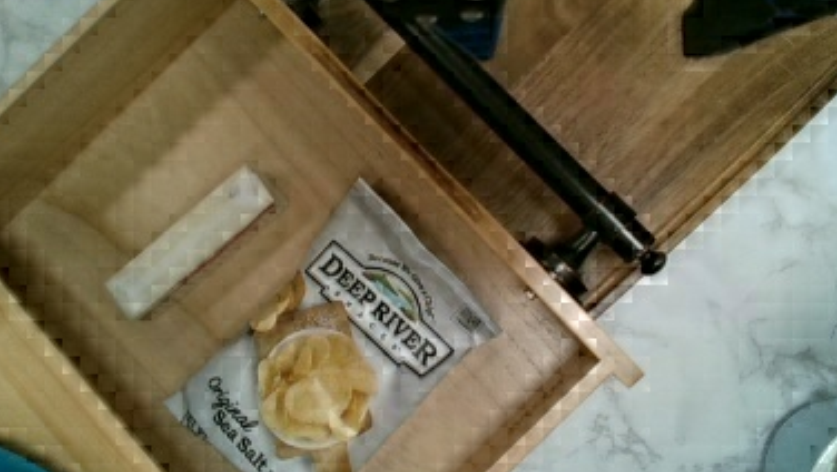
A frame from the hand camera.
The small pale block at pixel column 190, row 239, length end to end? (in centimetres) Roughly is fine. 12
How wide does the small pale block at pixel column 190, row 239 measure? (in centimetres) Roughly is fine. 3
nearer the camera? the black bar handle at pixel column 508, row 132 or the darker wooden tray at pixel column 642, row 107 black bar handle
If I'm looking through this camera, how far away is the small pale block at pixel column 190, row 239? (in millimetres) 419
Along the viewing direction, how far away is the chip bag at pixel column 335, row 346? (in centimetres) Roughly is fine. 41
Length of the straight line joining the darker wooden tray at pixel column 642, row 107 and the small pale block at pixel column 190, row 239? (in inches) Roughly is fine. 12
